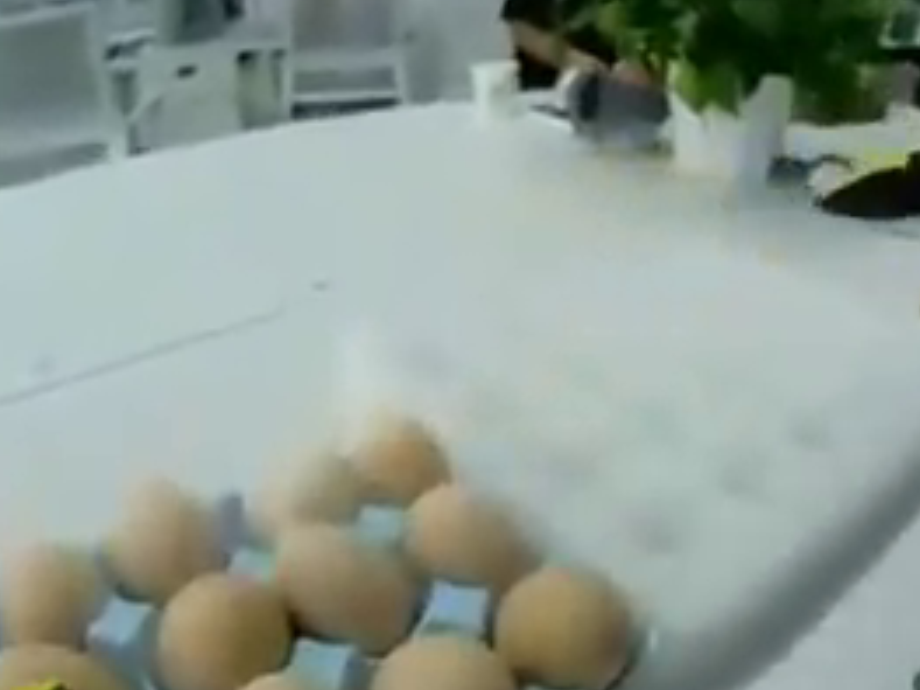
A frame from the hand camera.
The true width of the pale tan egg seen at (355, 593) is 4 centimetres.
